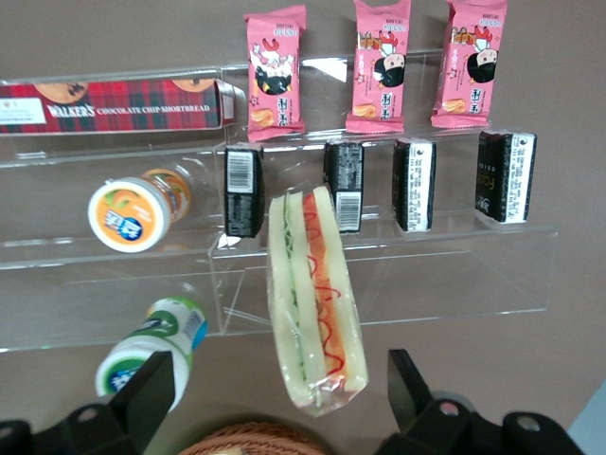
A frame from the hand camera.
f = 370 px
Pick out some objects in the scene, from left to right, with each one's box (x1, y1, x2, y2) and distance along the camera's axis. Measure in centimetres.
- clear acrylic display stand: [0, 50, 557, 350], 46.1 cm
- red plaid cookie box: [0, 74, 235, 135], 30.4 cm
- orange white container: [88, 169, 191, 253], 26.7 cm
- white green bottle: [96, 297, 207, 410], 27.3 cm
- small black box: [224, 143, 264, 238], 29.0 cm
- pink snack packet: [244, 5, 307, 141], 33.4 cm
- wrapped sandwich: [268, 187, 367, 416], 23.5 cm
- small black box: [324, 141, 365, 233], 28.8 cm
- pink snack packet: [346, 0, 411, 134], 33.5 cm
- small black box: [392, 138, 437, 231], 29.1 cm
- pink snack packet: [431, 0, 508, 128], 33.7 cm
- small black box: [475, 131, 536, 223], 29.4 cm

